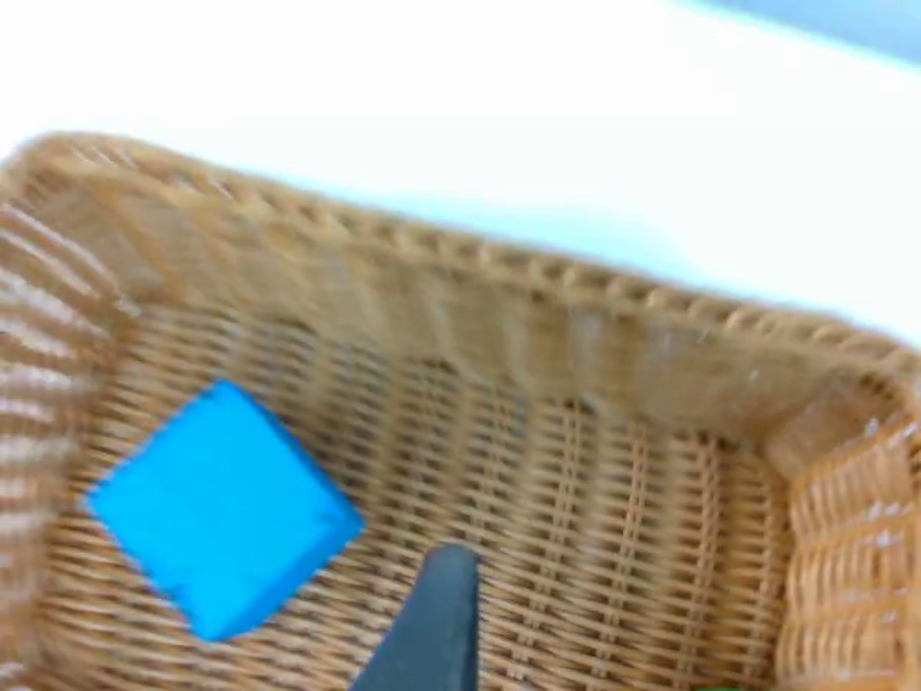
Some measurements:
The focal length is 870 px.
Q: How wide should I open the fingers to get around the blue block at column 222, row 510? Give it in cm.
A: 5.1
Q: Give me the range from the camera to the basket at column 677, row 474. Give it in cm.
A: 29.4
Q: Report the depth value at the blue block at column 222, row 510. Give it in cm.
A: 23.9
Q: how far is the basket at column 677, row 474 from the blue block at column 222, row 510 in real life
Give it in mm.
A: 148
